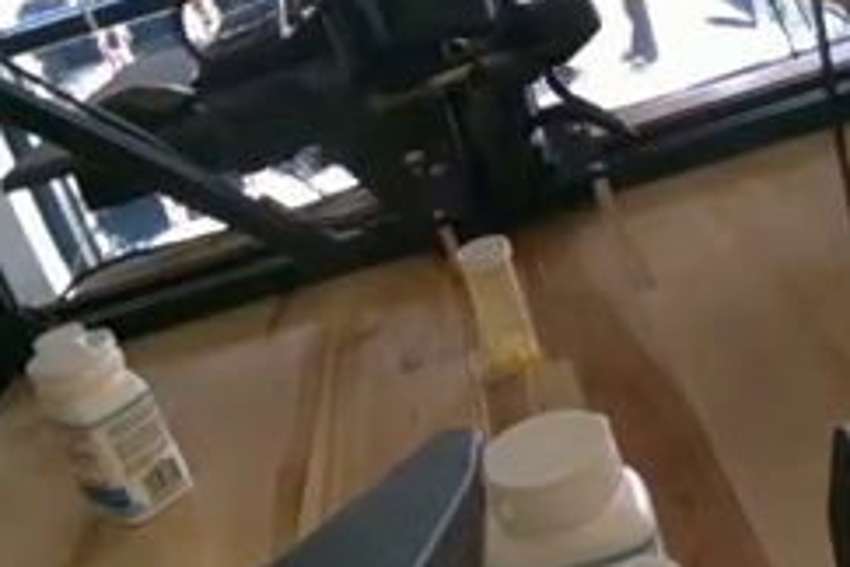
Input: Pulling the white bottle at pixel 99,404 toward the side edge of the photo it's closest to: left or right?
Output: left
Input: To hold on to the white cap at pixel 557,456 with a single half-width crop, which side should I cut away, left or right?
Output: left
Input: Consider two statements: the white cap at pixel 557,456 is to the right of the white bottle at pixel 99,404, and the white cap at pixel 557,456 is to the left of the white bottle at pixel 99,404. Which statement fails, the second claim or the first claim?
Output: the second claim
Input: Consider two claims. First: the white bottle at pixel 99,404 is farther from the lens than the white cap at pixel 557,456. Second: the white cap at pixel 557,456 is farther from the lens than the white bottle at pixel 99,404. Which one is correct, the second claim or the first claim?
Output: the first claim
